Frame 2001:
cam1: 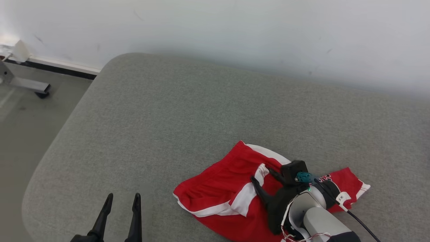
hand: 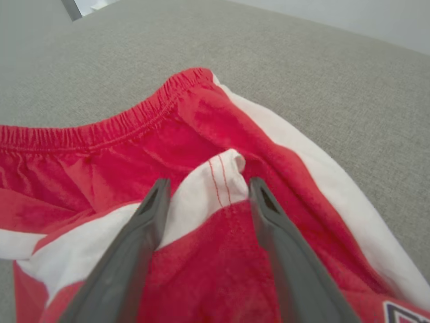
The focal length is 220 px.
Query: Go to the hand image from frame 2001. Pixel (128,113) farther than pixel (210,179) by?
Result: 4.6 centimetres
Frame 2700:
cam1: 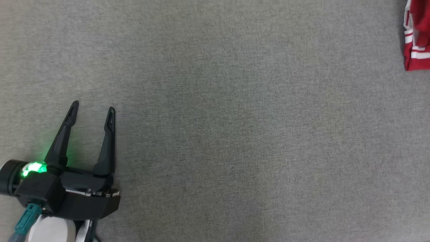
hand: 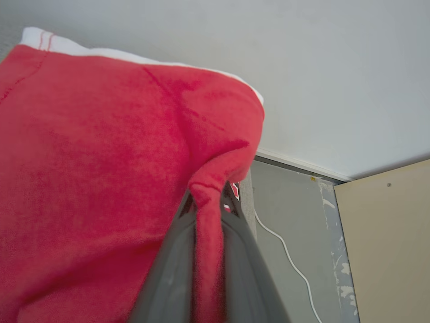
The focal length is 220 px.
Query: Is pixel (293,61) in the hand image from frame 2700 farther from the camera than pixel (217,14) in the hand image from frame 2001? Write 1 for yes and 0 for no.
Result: 1
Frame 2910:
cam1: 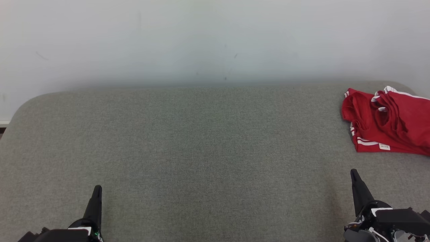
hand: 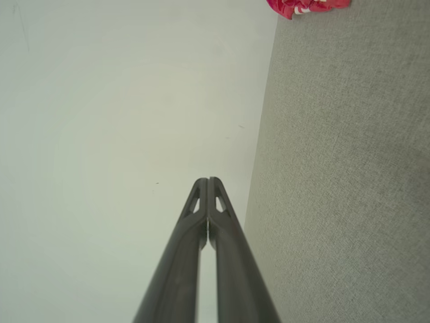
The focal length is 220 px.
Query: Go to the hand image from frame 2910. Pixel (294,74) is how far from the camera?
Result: 28.4 centimetres
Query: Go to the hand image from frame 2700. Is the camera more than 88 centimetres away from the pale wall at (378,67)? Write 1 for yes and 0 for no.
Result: 0
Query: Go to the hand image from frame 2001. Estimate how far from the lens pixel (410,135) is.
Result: 14.4 centimetres
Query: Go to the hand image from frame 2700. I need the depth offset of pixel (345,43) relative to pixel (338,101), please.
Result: -10.6 centimetres
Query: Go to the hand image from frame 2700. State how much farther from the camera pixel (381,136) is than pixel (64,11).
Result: 25.6 centimetres
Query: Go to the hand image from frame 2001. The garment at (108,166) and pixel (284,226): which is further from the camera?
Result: the garment at (108,166)
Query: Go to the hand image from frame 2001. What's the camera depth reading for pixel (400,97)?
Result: 16.7 centimetres
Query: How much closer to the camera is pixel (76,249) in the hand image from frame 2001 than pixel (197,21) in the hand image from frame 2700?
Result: 22.6 centimetres
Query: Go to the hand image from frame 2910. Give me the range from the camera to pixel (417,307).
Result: 11.6 centimetres
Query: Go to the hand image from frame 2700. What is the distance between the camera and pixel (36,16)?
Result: 30.8 centimetres
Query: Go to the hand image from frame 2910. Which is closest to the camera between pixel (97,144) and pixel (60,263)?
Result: pixel (97,144)
